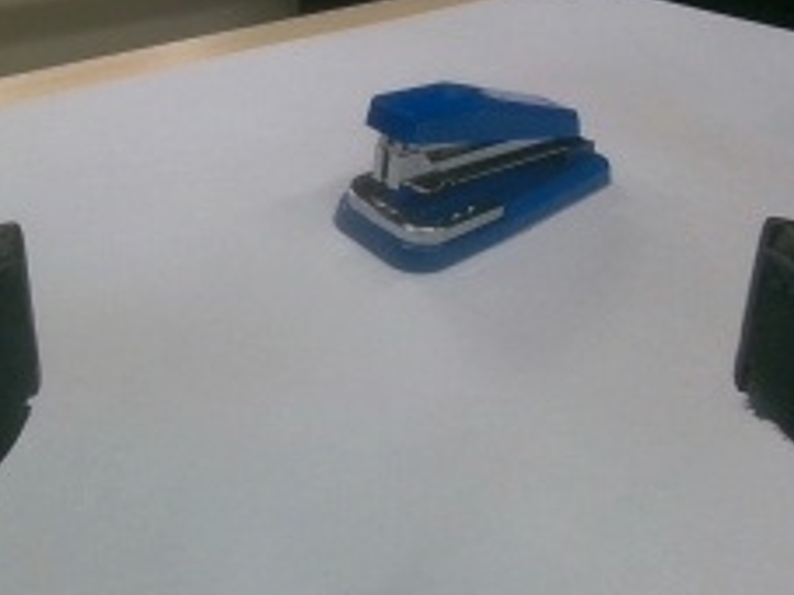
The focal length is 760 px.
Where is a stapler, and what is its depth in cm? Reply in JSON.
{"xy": [484, 159], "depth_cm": 32.3}
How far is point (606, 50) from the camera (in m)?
0.531
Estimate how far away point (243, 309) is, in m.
0.273
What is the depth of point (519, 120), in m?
0.320
